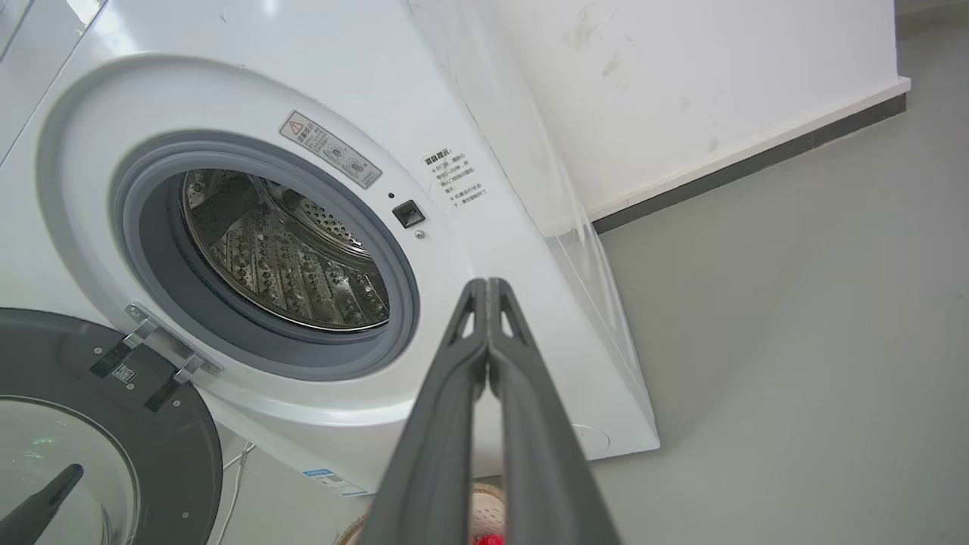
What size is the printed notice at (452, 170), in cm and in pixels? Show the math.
Physical size ~ 4.6 cm
Edges: (440, 150), (470, 202)
Apparent size = sqrt((470 - 440)**2 + (202 - 150)**2) = 60 px
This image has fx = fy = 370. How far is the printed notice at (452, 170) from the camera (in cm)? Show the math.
Distance = focal length * physical size / apparent size = 370 * 4.6 / 60 = 28.4 cm
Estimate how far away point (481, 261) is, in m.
0.34
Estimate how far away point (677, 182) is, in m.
0.87
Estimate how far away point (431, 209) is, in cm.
33.3
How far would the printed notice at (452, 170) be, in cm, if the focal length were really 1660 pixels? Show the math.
Distance = focal length * physical size / apparent size = 1660 * 4.6 / 60 = 127.3 cm
